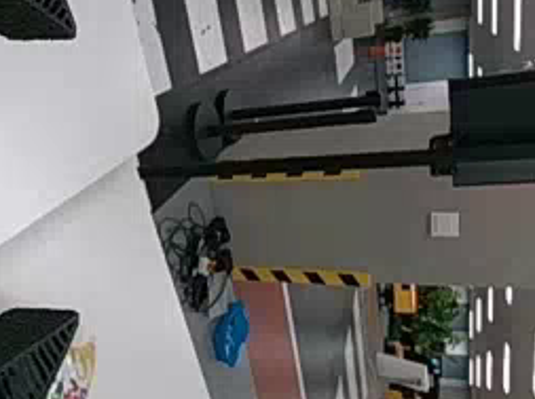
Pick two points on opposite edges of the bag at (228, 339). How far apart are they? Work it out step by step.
True span ≈ 32.9 cm
Edges: (220, 360), (242, 305)
Span in pixels = √((242 − 220)² + (360 − 305)²) = 59 px
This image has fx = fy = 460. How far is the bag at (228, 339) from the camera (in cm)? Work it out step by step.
Distance = focal length × true span / span in pixels = 460 × 32.9 / 59 = 256.5 cm
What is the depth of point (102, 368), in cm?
55.8
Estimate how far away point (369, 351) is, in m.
8.10
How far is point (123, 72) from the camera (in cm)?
55.4
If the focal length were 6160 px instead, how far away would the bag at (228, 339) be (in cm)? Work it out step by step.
Distance = focal length × true span / span in pixels = 6160 × 32.9 / 59 = 3435.0 cm
